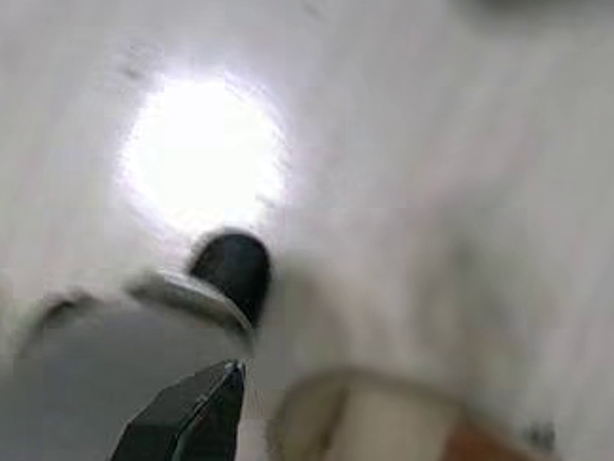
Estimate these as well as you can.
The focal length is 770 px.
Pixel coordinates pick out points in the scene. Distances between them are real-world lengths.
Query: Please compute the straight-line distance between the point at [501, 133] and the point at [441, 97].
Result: 60 millimeters
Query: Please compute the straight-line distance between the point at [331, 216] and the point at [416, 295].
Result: 101 millimeters
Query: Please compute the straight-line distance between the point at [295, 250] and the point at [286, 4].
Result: 200 millimeters
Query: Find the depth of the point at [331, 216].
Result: 656 millimeters
